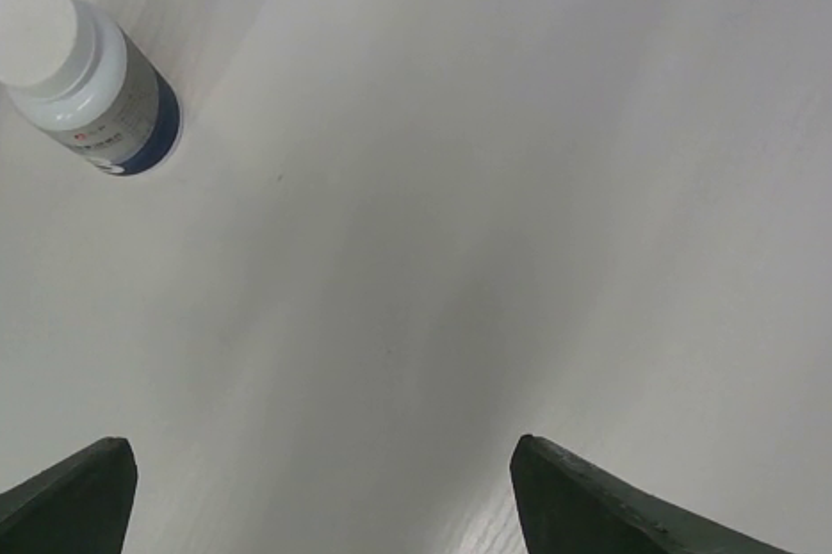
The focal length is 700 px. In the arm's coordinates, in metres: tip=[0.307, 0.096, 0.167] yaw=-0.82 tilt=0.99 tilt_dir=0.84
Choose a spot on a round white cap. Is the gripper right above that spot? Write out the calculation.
Round white cap: at (31, 40)
Going straight down, the gripper lands at: (378, 443)
Error right in the picture ~ -0.110 m
Error up in the picture ~ 0.140 m
Picture right, in the arm's axes = (cos(yaw), sin(yaw)) = (cos(-0.82), sin(-0.82)) = (0.682, -0.731)
Picture up, in the arm's axes = (-sin(yaw), cos(yaw)) = (0.731, 0.682)
Move = error right * picture right + error up * picture up = -0.110 * (0.682, -0.731) + 0.140 * (0.731, 0.682) = (0.027, 0.176) m
Target = tip + move = (0.307, 0.096) + (0.027, 0.176) = (0.334, 0.272) m
Distance to move = sqrt(0.027**2 + 0.176**2) = 0.178 m
Lined up (within 0.02 m)? 0.178 >= 0.02, so no
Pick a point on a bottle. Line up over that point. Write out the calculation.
Bottle: at (79, 79)
Going straight down, the gripper lands at: (378, 443)
Error right in the picture ~ -0.097 m
Error up in the picture ~ 0.129 m
Picture right, in the arm's axes = (cos(yaw), sin(yaw)) = (cos(-0.82), sin(-0.82)) = (0.682, -0.731)
Picture up, in the arm's axes = (-sin(yaw), cos(yaw)) = (0.731, 0.682)
Move = error right * picture right + error up * picture up = -0.097 * (0.682, -0.731) + 0.129 * (0.731, 0.682) = (0.028, 0.159) m
Target = tip + move = (0.307, 0.096) + (0.028, 0.159) = (0.335, 0.255) m
Distance to move = sqrt(0.028**2 + 0.159**2) = 0.161 m
Lined up to begin with (within 0.02 m)? 0.161 >= 0.02, so no
